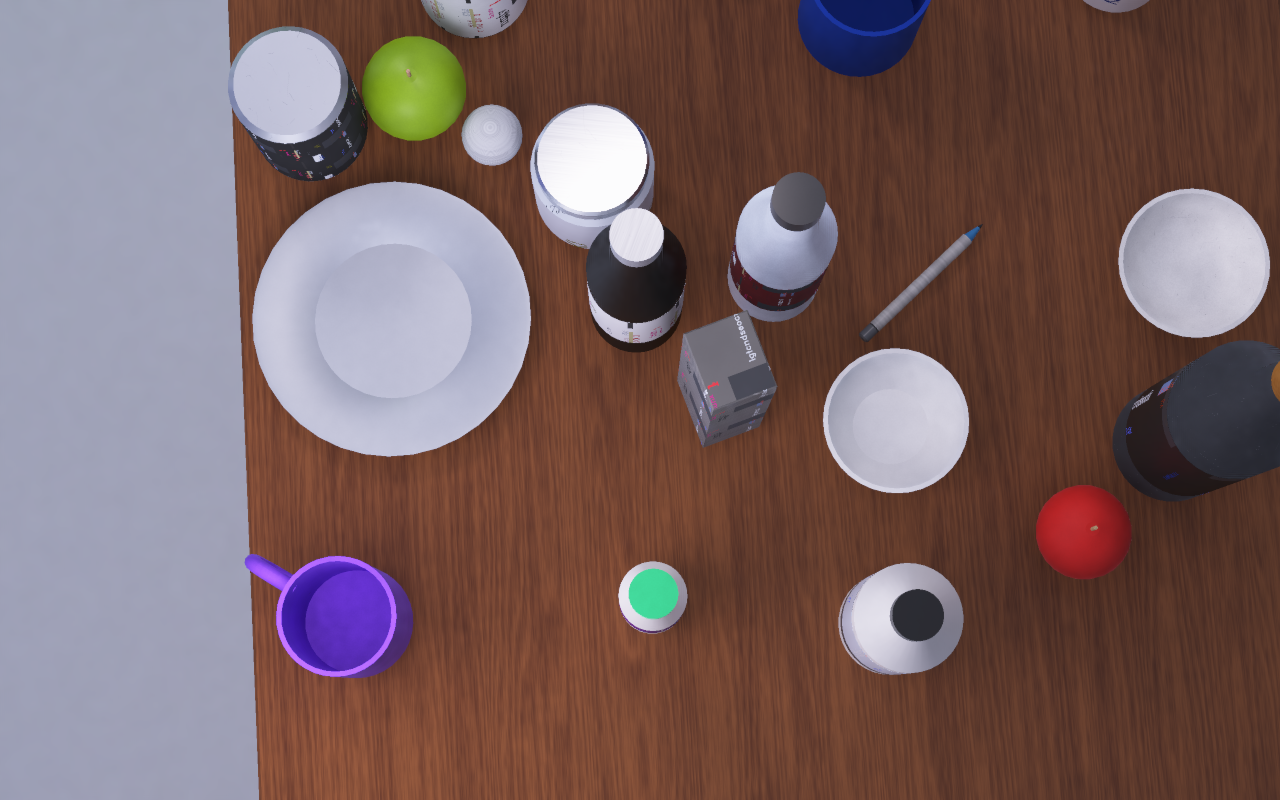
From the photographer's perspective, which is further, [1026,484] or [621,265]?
[1026,484]

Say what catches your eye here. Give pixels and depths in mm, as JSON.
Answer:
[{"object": "bowl", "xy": [1194, 263], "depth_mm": 1463}]

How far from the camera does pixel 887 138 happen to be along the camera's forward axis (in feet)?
4.847

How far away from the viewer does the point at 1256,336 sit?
1.460 meters

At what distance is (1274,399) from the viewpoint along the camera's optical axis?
1.175 metres

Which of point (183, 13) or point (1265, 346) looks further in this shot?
point (183, 13)

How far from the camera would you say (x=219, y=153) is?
7.856 feet

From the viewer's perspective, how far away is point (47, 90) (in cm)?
240.3

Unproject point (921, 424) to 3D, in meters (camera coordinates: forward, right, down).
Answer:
(1.448, 0.183, 0.016)

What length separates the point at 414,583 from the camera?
143.8 cm

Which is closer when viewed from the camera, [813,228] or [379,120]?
[813,228]

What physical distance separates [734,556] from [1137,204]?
35.4 centimetres

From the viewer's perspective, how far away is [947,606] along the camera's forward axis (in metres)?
1.319

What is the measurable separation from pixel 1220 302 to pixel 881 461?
246 millimetres

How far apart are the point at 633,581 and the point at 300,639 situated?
0.219 meters

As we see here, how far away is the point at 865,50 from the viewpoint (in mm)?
1423

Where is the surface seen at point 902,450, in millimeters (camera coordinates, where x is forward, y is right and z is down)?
(1446, 170, 33)

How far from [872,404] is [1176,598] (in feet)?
0.759
